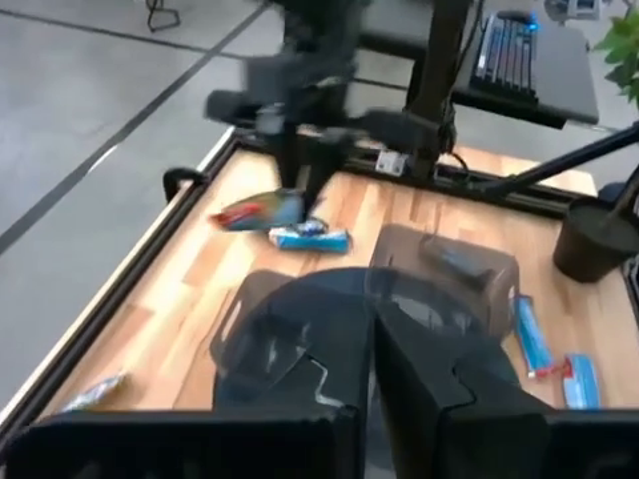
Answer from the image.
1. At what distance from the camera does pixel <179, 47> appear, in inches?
124.7in
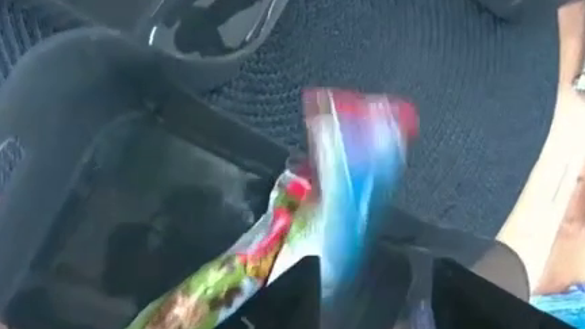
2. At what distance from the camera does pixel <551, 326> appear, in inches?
2.5in
